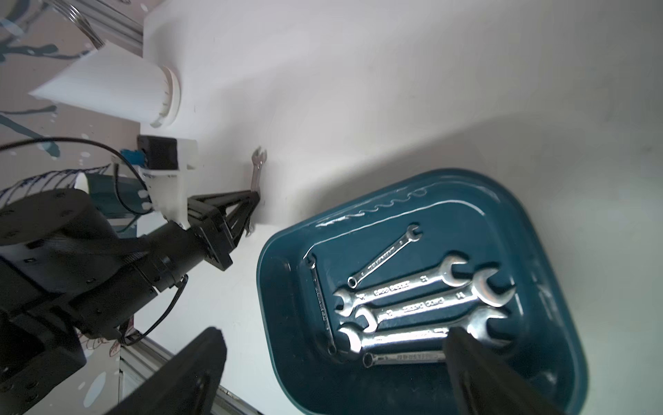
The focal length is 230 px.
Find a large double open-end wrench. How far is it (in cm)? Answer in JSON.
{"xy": [475, 290], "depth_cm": 20.6}
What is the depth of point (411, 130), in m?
0.24
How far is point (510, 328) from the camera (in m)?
0.19
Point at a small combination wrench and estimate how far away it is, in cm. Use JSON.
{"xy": [309, 260], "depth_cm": 29.0}
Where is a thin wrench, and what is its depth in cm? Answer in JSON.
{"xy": [429, 356], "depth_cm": 22.0}
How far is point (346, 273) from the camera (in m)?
0.27
